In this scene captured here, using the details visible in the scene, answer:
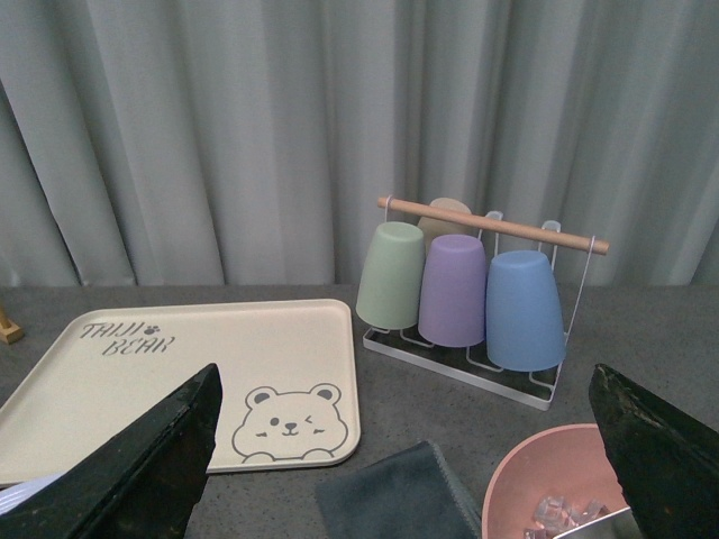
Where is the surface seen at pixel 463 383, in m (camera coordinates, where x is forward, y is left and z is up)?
(0.508, -0.117, -0.123)

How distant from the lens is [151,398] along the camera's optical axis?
1.614ft

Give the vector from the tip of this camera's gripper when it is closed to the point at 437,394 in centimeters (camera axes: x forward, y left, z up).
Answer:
(39.2, -7.8, -10.9)

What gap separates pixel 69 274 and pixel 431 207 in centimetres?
56.8

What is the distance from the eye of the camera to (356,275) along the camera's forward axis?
716 millimetres

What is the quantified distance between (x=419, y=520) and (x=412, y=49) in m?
0.528

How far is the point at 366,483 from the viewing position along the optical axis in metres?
0.386

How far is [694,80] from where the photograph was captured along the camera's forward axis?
0.571 metres

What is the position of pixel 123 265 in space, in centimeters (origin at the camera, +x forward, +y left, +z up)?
(68.7, 36.6, 1.5)

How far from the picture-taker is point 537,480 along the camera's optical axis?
0.329m

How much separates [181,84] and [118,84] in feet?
0.232

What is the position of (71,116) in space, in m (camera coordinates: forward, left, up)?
(0.565, 0.368, 0.203)

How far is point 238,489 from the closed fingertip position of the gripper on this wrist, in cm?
35.7

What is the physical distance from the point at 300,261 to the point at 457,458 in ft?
1.230

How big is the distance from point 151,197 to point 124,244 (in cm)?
12.1

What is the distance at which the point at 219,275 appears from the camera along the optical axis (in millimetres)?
701

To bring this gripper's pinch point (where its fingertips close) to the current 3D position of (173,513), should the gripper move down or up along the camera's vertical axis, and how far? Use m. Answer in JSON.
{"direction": "down", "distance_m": 0.021}

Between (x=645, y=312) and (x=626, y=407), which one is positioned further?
(x=645, y=312)

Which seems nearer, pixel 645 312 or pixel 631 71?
pixel 631 71

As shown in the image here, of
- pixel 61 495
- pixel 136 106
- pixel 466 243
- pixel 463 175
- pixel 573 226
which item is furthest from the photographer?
pixel 573 226

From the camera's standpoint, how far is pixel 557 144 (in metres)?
0.605

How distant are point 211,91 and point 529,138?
427mm

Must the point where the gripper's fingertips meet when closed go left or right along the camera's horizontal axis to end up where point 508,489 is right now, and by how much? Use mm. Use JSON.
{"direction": "right", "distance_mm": 94}

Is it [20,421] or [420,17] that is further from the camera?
[420,17]

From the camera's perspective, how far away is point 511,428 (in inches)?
17.78

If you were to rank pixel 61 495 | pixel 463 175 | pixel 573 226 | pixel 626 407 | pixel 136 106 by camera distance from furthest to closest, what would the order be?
pixel 573 226
pixel 463 175
pixel 136 106
pixel 626 407
pixel 61 495

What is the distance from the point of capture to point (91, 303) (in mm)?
662
